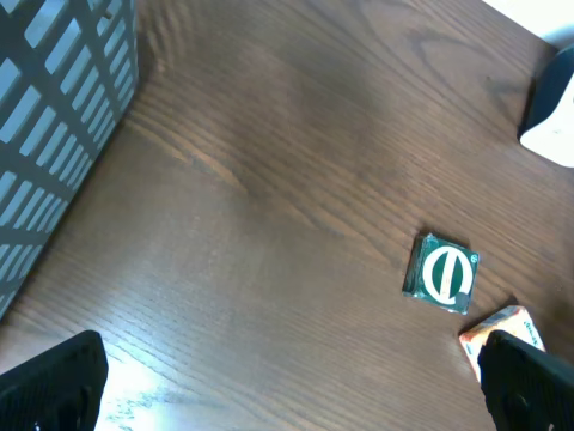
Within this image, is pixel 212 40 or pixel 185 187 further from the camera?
pixel 212 40

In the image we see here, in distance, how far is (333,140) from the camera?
0.404 metres

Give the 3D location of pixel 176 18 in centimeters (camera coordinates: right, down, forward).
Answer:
(-11.1, -19.7, 38.7)

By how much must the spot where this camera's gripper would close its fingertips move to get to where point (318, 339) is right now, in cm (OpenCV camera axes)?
(3.1, 8.4, 27.6)

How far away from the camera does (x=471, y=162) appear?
435 millimetres

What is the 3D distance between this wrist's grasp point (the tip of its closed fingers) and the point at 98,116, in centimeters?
25.3

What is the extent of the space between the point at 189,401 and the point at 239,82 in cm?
30.5

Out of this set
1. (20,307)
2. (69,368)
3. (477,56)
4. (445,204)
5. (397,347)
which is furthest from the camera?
(477,56)

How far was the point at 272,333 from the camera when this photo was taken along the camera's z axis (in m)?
0.363

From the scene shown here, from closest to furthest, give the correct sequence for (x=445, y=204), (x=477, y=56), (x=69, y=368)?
(x=69, y=368) → (x=445, y=204) → (x=477, y=56)

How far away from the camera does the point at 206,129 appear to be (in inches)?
14.86

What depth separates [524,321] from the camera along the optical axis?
399 mm

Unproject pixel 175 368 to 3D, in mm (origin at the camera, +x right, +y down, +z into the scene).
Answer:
(-98, 134, 341)

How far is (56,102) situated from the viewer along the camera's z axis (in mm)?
198

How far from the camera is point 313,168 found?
0.395 m

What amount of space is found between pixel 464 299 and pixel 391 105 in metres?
0.217

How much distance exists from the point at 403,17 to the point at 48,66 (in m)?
0.397

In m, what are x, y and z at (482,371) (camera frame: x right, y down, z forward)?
(0.047, 0.038, 0.093)

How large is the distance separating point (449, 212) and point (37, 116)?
1.245 ft

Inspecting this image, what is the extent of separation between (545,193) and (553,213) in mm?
25

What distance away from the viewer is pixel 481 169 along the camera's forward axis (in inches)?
17.15

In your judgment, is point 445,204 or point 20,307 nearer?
point 20,307

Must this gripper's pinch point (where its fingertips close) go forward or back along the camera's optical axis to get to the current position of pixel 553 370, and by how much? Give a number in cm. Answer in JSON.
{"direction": "back", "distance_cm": 2.5}

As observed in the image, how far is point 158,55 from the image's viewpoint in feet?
1.241

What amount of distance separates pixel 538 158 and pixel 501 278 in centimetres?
15.4

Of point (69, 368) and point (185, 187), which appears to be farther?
point (185, 187)

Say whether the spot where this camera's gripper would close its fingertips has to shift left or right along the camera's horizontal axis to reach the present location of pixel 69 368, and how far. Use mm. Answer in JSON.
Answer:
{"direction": "left", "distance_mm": 47}
